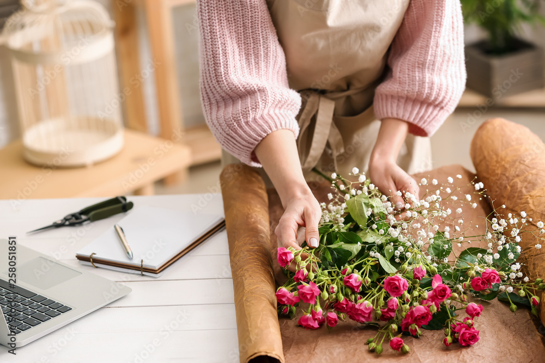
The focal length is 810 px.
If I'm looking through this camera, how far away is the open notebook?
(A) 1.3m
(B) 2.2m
A
